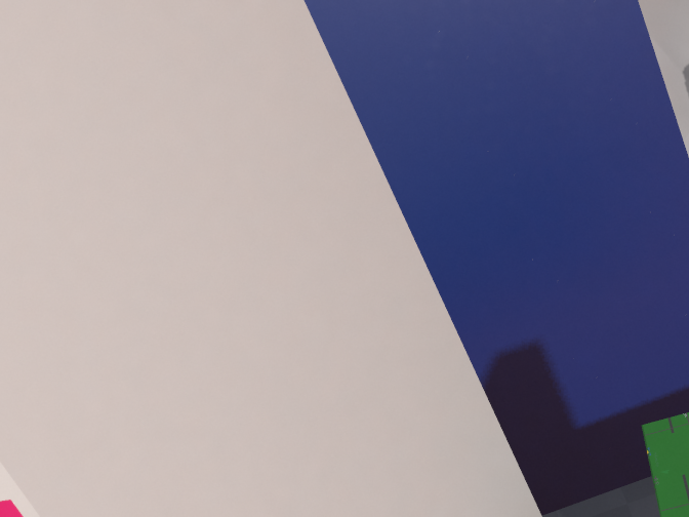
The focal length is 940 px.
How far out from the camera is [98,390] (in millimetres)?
248

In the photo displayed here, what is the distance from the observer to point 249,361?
30.6 cm

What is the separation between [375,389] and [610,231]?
54.9 cm

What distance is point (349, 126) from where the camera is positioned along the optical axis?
0.402 m

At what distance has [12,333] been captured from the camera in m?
0.229

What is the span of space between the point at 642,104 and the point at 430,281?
1.515ft

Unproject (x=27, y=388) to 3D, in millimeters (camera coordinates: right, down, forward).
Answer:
(-76, 31, 229)

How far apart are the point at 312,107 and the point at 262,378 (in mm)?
122

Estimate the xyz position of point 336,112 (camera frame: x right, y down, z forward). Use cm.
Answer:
(-0.3, -6.2, 39.5)

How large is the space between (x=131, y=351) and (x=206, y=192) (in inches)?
2.62

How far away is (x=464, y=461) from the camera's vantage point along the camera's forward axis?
0.427 meters

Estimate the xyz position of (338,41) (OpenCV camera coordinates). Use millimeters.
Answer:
(-5, -185, 800)

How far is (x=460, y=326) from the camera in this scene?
903 mm

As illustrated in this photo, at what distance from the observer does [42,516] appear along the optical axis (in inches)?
8.82

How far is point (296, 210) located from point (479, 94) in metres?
0.500

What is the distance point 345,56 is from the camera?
805mm

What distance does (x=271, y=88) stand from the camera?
1.163ft
